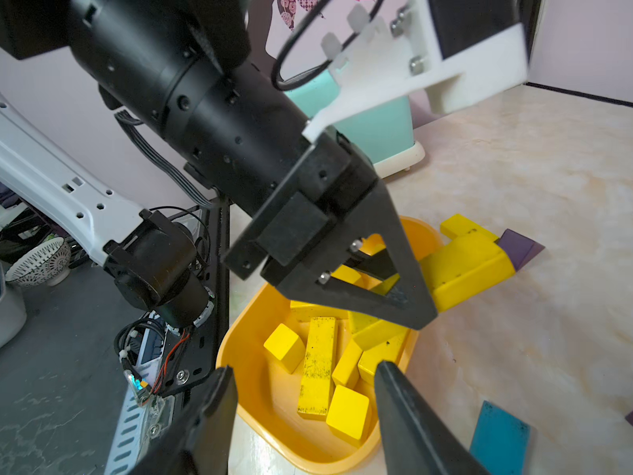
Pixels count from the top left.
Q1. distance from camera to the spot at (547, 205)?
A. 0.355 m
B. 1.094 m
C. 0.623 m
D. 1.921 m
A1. A. 0.355 m

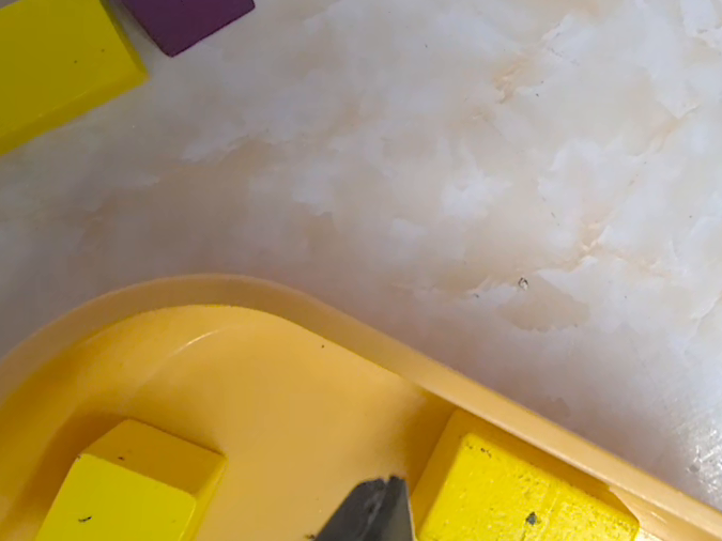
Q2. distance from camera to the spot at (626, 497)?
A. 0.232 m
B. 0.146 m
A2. A. 0.232 m

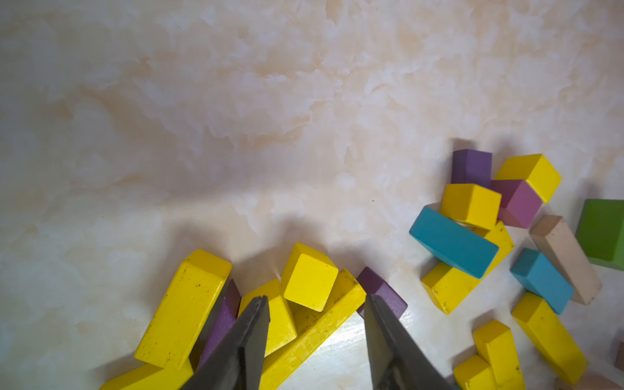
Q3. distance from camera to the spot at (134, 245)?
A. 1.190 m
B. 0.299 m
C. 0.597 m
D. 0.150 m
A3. D. 0.150 m

